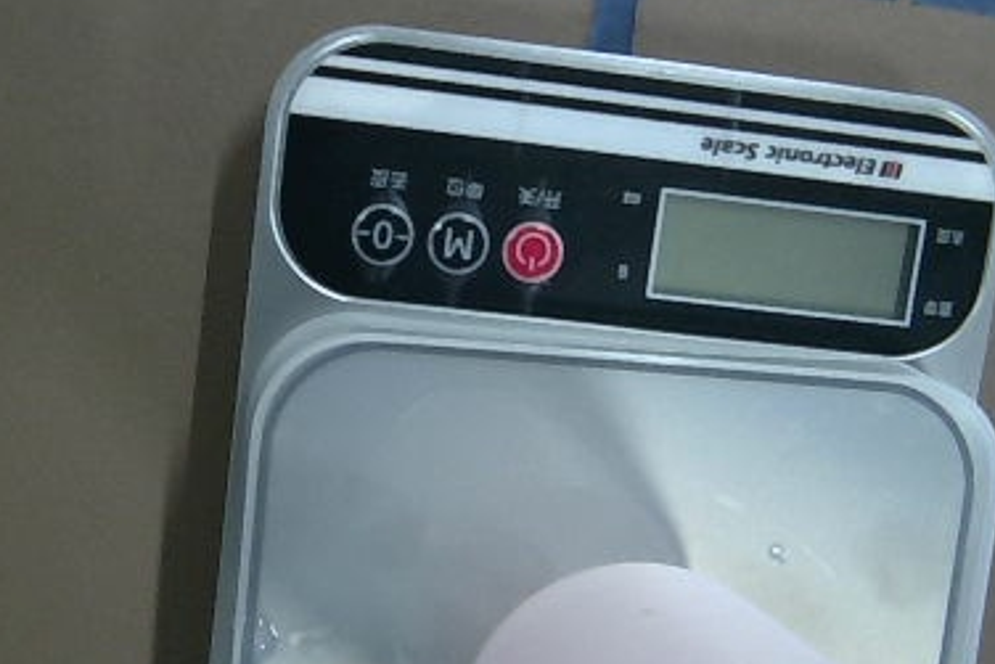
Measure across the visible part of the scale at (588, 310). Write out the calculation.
Physical size: about 14.8 cm
Edges: (231, 481), (989, 561)
Apparent size = sqrt((989 - 231)^2 + (561 - 481)^2) = 762 px
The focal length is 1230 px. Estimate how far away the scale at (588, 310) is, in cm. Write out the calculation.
Distance = focal length * physical size / apparent size = 1230 * 14.8 / 762 = 23.9 cm
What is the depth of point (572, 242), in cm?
23.8
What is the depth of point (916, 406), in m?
0.23
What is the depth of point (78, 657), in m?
0.26
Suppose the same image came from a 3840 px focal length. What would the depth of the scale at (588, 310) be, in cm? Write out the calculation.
Distance = focal length * physical size / apparent size = 3840 * 14.8 / 762 = 74.6 cm
